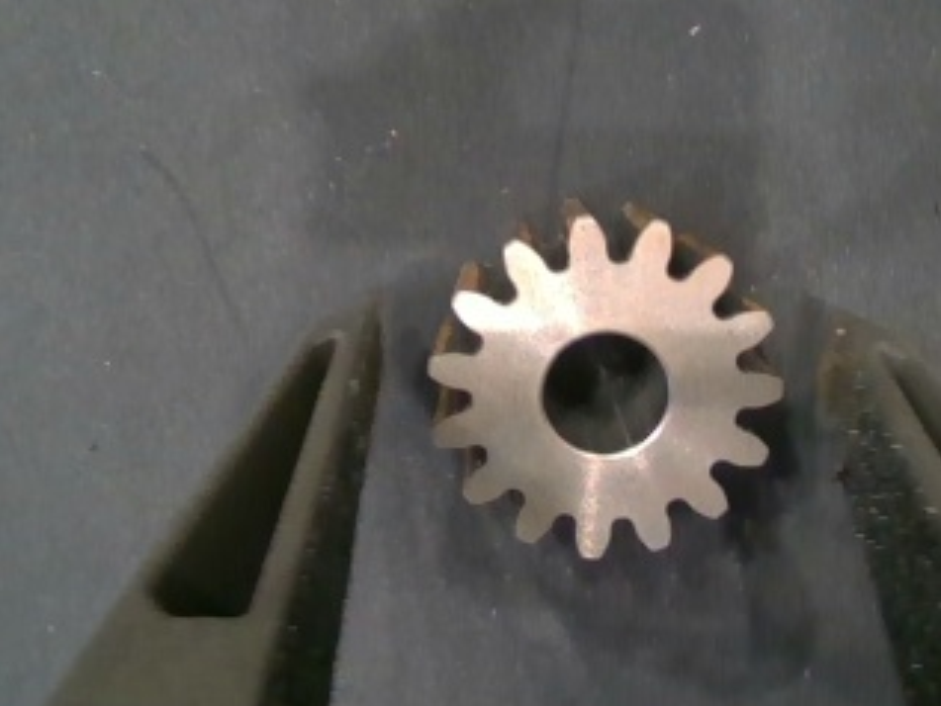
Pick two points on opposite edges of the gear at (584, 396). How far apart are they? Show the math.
Real span: about 4.2 cm
Edges: (470, 469), (738, 299)
Span in the image = sqrt((738 - 470)^2 + (469 - 299)^2) = 317 px
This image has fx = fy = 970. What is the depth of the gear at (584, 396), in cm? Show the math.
Depth = focal length * real span / span in the image = 970 * 4.2 / 317 = 12.9 cm
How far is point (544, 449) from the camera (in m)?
0.124
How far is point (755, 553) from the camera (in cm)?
14.6
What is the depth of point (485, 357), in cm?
12.1
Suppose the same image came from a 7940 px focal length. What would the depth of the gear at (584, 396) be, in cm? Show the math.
Depth = focal length * real span / span in the image = 7940 * 4.2 / 317 = 105.2 cm
